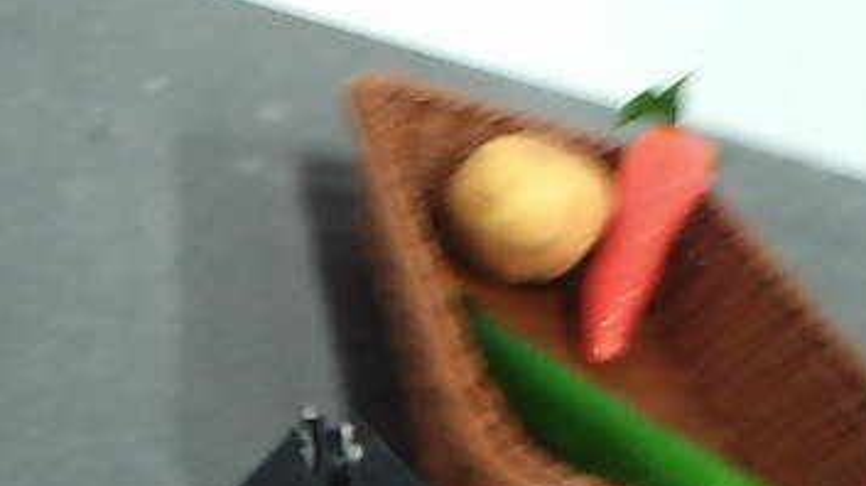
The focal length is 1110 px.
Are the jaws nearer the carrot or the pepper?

pepper

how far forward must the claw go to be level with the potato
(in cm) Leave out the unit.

31.7

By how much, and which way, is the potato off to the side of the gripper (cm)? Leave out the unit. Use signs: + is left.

-8.0

